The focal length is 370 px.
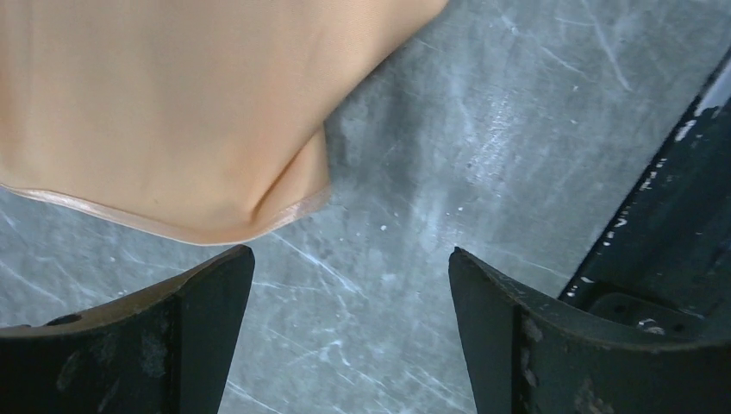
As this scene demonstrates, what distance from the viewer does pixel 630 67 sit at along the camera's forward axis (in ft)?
0.57

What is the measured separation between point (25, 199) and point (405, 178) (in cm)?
22.7

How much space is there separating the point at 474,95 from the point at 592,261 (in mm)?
122

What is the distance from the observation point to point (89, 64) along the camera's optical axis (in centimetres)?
18.6

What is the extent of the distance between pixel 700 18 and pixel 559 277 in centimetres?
14.2

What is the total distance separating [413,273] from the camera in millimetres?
228

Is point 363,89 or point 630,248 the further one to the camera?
point 630,248

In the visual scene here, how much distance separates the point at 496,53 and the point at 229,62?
0.13m

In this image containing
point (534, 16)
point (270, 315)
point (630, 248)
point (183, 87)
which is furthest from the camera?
point (270, 315)

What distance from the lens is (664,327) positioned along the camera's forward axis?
0.22m

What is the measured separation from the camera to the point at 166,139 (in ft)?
0.66

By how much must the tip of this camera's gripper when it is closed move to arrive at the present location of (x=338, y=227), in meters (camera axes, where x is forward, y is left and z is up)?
(0.068, 0.009, 0.007)

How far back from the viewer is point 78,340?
5.9 centimetres

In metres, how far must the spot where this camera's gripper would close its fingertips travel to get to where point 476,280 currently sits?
0.06

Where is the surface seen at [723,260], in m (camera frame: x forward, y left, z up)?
(0.207, -0.201, -0.028)

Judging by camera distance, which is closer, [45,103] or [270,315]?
[45,103]

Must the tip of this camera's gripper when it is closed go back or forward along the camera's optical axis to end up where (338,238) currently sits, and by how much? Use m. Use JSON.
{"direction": "forward", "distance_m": 0.071}

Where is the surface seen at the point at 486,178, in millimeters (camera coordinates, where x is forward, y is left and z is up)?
(200, -66, 17)

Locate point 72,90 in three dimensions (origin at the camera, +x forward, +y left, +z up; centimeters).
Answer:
(19.2, 15.2, 6.2)

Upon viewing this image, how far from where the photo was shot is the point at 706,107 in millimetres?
178

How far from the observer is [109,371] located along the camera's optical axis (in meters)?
0.07

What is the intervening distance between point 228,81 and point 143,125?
0.06 meters

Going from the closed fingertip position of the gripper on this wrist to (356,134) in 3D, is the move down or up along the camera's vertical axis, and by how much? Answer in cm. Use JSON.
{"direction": "up", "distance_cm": 5.6}

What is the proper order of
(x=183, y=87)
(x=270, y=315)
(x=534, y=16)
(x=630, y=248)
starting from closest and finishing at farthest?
(x=534, y=16) < (x=183, y=87) < (x=630, y=248) < (x=270, y=315)

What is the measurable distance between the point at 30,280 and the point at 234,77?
8.06 inches

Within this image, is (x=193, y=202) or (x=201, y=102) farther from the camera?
(x=193, y=202)

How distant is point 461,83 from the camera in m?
0.18
